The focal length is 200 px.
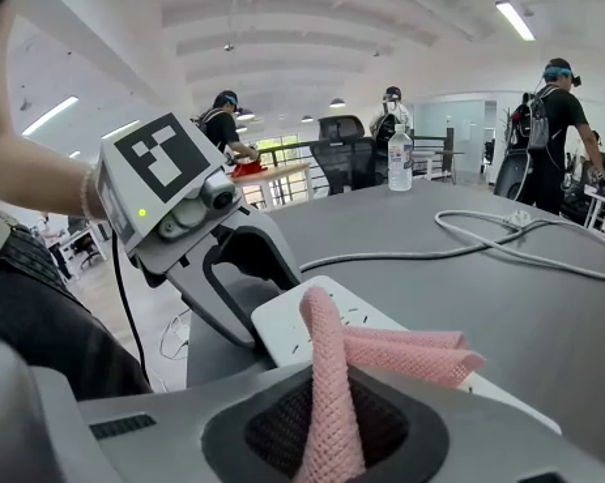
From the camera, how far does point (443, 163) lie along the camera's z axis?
3783 mm

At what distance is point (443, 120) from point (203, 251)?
20.269 feet

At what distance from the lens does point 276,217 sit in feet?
1.697

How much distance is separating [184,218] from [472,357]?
0.219 meters

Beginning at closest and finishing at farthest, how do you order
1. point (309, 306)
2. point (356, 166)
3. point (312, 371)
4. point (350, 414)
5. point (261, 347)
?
point (350, 414)
point (312, 371)
point (309, 306)
point (261, 347)
point (356, 166)

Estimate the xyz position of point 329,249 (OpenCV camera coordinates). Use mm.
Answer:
(43, 13, 305)

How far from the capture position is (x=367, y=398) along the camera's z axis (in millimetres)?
63

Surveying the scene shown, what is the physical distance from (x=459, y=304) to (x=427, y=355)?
101 mm

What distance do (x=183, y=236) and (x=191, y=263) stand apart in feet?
0.068

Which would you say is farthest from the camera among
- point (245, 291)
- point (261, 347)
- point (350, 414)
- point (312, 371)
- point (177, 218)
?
point (245, 291)

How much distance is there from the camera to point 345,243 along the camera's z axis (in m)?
0.316

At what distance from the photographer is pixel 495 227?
0.269m

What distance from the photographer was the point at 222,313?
0.481 ft

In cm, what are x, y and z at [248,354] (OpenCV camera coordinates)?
(-5.0, 9.9, 15.8)

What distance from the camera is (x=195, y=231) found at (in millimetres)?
154

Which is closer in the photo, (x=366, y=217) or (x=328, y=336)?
(x=328, y=336)

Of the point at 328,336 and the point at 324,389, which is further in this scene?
the point at 328,336

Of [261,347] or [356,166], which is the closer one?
[261,347]

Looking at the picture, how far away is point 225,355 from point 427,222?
38.7 cm

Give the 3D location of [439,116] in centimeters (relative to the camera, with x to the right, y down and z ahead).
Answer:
(340.6, -338.8, 399.4)

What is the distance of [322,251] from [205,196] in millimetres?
195

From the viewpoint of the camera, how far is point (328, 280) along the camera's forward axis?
187mm

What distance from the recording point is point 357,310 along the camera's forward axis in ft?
0.474
